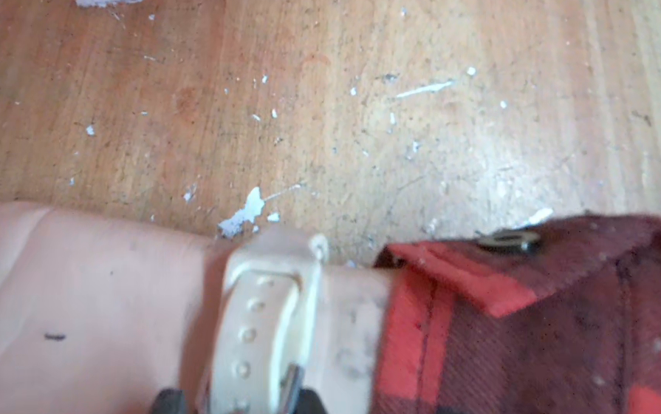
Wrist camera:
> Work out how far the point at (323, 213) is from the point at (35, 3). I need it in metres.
About 0.13 m, straight-line.
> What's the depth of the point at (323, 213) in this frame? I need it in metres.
That's 0.16 m.
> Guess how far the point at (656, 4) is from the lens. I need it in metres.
0.20 m, roughly.
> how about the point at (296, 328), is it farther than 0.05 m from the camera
Yep
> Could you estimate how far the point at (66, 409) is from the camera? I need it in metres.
0.11 m or so.
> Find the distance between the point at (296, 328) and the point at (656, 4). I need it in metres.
About 0.18 m apart.
